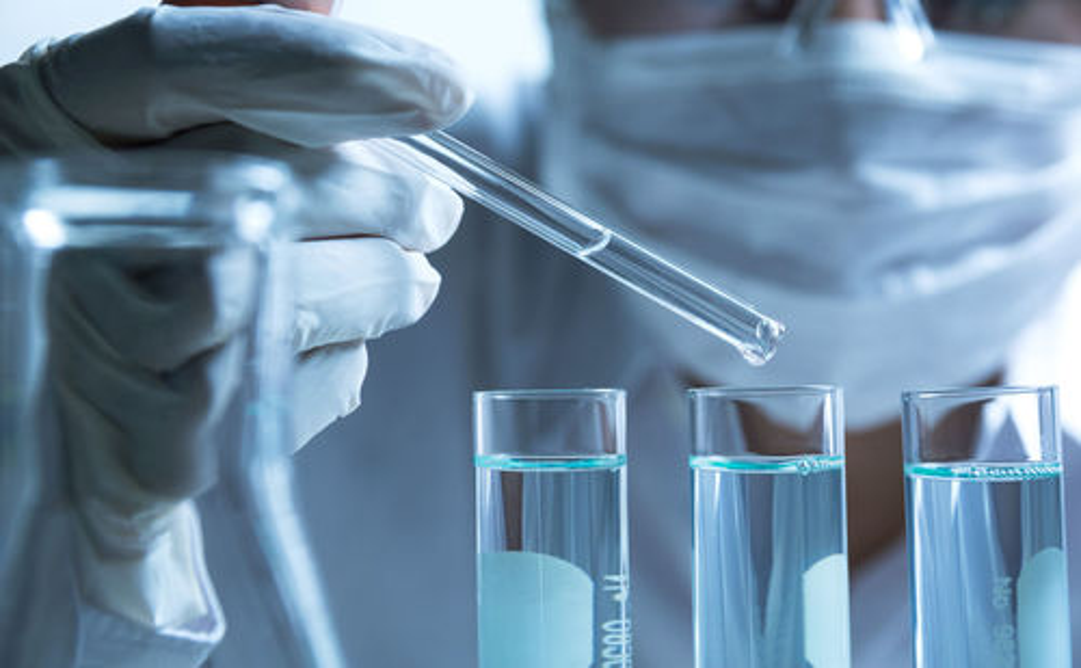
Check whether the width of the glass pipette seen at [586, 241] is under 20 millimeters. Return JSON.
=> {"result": true}
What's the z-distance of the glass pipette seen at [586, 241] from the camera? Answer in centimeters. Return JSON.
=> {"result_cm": 28.5}
